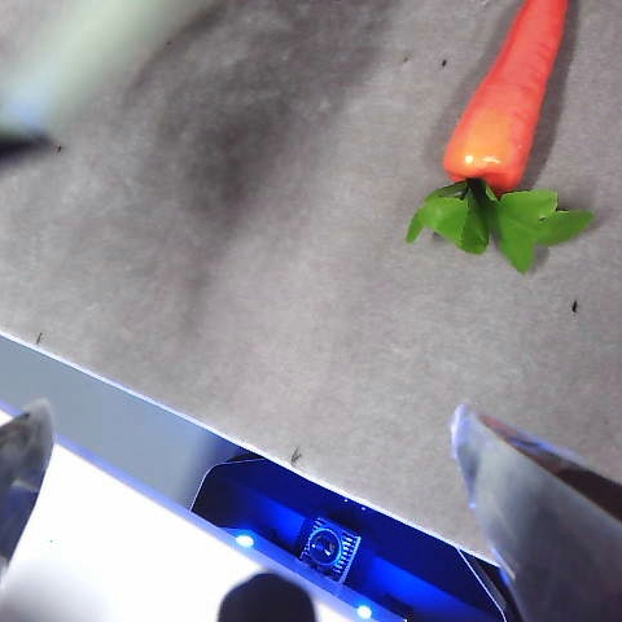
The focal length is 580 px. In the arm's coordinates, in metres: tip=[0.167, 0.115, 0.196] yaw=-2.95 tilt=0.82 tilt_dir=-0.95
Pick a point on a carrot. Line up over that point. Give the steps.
Carrot: at (490, 143)
Where the gripper would land: (404, 482)
Offset right in the image ≈ 0.061 m
Offset up in the image ≈ 0.159 m
Image right, in the arm's axes = (cos(yaw), sin(yaw)) = (cos(-2.95), sin(-2.95)) = (-0.982, -0.190)
Image up, in the arm's axes = (-sin(yaw), cos(yaw)) = (0.190, -0.982)
Move = offset right × image right + offset up × image up = 0.061 × (-0.982, -0.190) + 0.159 × (0.190, -0.982) = (-0.030, -0.168) m
Target = tip + move = (0.167, 0.115) + (-0.030, -0.168) = (0.137, -0.053) m
Distance to move = √((-0.030)² + (-0.168)²) = 0.171 m
Lined up already (within 0.02 m)? 0.171 ≥ 0.02, so no
